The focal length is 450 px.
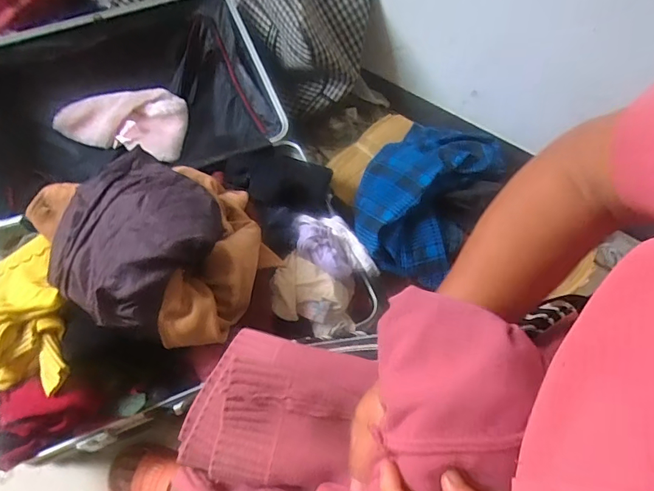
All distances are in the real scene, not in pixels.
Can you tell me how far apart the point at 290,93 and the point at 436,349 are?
3.128 ft

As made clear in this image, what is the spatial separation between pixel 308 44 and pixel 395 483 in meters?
0.877

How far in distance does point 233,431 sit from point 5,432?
1.552 feet

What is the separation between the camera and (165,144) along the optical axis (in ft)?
3.424

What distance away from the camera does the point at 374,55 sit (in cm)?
116.4

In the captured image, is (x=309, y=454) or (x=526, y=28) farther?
(x=526, y=28)

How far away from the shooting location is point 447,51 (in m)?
1.038

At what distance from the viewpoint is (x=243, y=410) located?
376 millimetres

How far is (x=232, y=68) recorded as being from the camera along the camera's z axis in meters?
1.067

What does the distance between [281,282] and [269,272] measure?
25 millimetres

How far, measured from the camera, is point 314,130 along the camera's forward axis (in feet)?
3.852

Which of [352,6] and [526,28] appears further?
[352,6]

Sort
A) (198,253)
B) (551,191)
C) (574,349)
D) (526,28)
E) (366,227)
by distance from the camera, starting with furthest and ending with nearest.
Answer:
(526,28)
(366,227)
(198,253)
(551,191)
(574,349)

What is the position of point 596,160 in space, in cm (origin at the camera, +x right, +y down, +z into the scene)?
(18.3, -5.8, 30.5)

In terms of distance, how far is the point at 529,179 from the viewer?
34.3cm

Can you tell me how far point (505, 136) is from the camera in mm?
1094

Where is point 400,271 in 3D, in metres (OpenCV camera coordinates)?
(0.128, 0.046, 0.779)

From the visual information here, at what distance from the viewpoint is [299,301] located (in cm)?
72.5

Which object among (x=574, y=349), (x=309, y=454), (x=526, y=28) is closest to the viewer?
(x=574, y=349)

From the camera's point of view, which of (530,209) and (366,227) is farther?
(366,227)

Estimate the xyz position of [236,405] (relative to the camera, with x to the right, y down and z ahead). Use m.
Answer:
(-0.075, 0.134, 0.375)

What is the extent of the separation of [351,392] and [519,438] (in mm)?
147

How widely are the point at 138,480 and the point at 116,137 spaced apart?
72.4 cm
